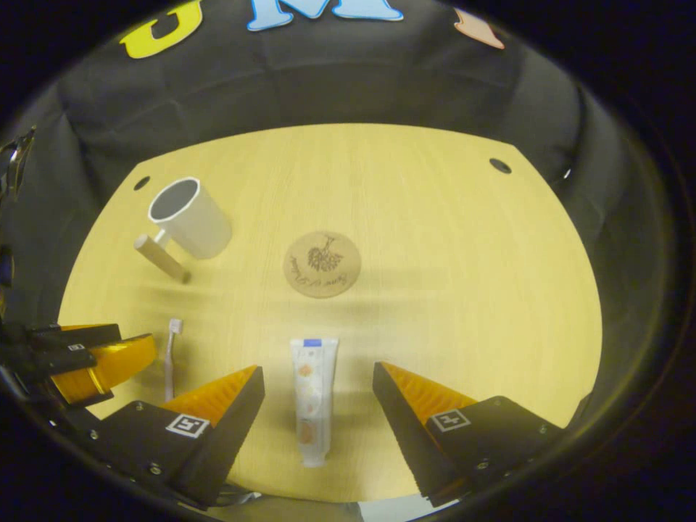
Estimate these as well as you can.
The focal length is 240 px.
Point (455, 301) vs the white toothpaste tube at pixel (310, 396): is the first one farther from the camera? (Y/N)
Y.
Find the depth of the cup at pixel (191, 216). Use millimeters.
211mm.
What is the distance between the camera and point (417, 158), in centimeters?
40.6cm.
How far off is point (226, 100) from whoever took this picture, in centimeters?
40.6cm.
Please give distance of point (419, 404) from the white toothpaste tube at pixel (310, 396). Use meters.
0.138m.
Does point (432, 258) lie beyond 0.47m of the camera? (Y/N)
N.
